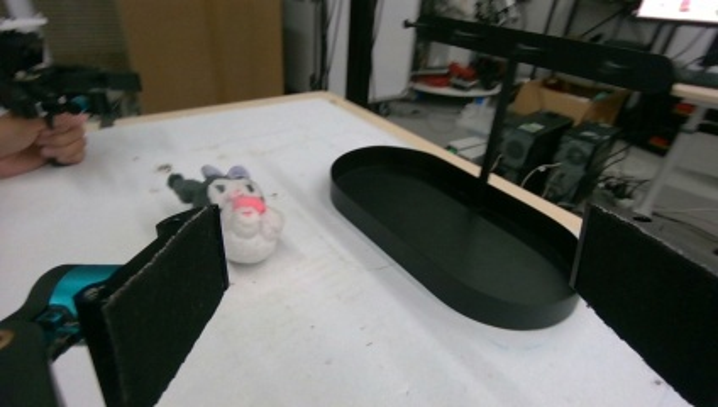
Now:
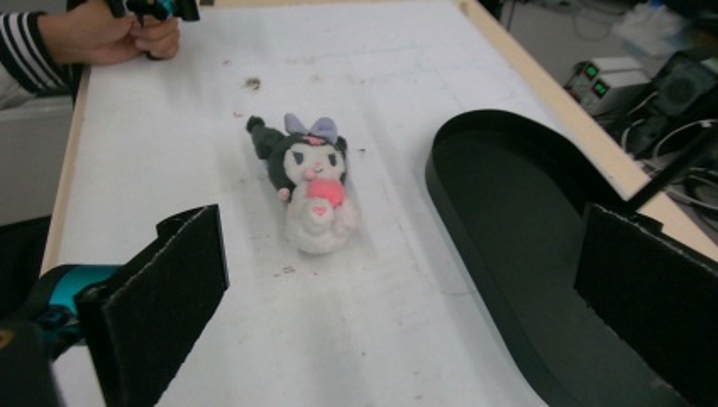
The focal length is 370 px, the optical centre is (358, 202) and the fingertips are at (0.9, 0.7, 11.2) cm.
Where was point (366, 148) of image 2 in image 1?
[278, 192]
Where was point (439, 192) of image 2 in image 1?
[346, 203]
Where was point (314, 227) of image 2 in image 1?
[244, 228]
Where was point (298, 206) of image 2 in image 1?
[227, 219]
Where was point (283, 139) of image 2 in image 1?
[203, 184]
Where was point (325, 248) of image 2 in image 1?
[258, 250]
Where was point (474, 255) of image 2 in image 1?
[390, 235]
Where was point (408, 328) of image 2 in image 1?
[347, 299]
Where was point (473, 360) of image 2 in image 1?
[407, 307]
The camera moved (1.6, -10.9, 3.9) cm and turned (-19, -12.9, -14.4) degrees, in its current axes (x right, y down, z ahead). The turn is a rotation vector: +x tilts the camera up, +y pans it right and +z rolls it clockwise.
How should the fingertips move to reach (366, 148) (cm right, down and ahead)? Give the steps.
In image 1: (278, 192)
Lens distortion: small
Without the rotation = (278, 192) rotated by (19, 12.9, 14.4) degrees = (381, 55)
Disparity in y = 55 - 148 = -93 px
Pixels from centre = 55 - 202 = -147 px
Depth = (focal length × move down - pixels from centre × move ahead) / disparity = (370 × (-10.9) - (-147) × 3.9) / (-93) = (-4033 - (-573.3)) / (-93) = -3459.7 / (-93) = 37.2 cm
Right of the camera = (x - centre x) × depth / focal length = (366 - 358) × 37.2 / 370 = 0.8 cm
Down from the camera = (y - centre y) × depth / focal length = (148 - 202) × 37.2 / 370 = -5.4 cm
From the fingertips = (right, down, depth) - fingertips = (0.8, -5.4, 37.2) - (0.9, 0.7, 11.2) = (-0.1, -6.1, 26.0) cm
Would the fingertips close on that exact spot? no
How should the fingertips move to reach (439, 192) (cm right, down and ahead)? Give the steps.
In image 1: (346, 203)
Lens distortion: small
Without the rotation = (346, 203) rotated by (19, 12.9, 14.4) degrees = (448, 83)
Disparity in y = 83 - 192 = -109 px
Pixels from centre = 83 - 202 = -119 px
Depth = (focal length × move down - pixels from centre × move ahead) / disparity = (370 × (-10.9) - (-119) × 3.9) / (-109) = (-4033 - (-464.1)) / (-109) = -3568.9 / (-109) = 32.7 cm
Right of the camera = (x - centre x) × depth / focal length = (439 - 358) × 32.7 / 370 = 7.2 cm
Down from the camera = (y - centre y) × depth / focal length = (192 - 202) × 32.7 / 370 = -0.9 cm
From the fingertips = (right, down, depth) - fingertips = (7.2, -0.9, 32.7) - (0.9, 0.7, 11.2) = (6.3, -1.6, 21.5) cm
Would the fingertips close on that exact spot? no
